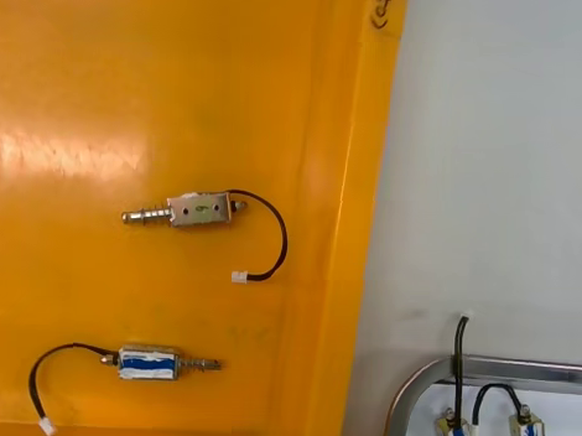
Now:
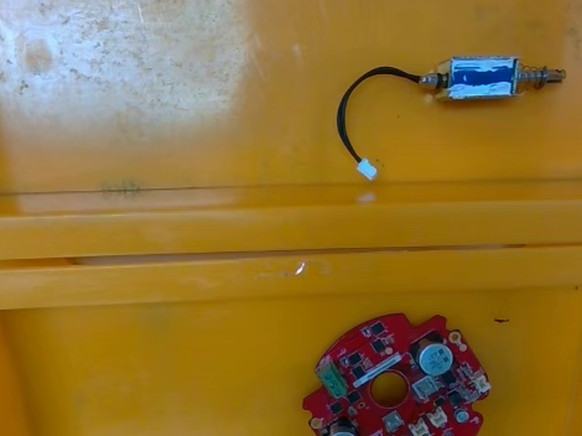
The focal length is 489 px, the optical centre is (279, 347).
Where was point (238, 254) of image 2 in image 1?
out of view
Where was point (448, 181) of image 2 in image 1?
[135, 429]
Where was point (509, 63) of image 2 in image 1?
[171, 356]
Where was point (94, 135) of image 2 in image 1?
out of view
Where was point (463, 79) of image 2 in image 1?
[132, 365]
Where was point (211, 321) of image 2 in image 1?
out of view
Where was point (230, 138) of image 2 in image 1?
out of view
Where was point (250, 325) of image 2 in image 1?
out of view
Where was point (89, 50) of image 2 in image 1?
out of view
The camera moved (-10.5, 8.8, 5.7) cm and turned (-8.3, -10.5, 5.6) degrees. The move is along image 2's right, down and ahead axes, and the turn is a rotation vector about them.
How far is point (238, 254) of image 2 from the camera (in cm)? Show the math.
Same point in image 1: out of view, so can't triangulate
Depth: about 17.4 cm
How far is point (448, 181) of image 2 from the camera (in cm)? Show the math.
Same point in image 1: (135, 429)
Lens distortion: small
With the camera's turn undone = (135, 429) rotated by (8.3, 10.5, -5.6) degrees = (235, 364)
Disparity in x = 235 - 448 = -213 px
Pixels from centre = 235 - 279 = -44 px
Depth = (focal length * move right - pixels from centre * move ahead) / disparity = (489 * (-10.5) - (-44) * 5.7) / (-213) = (-5134.5 - (-250.8)) / (-213) = -4883.7 / (-213) = 22.9 cm
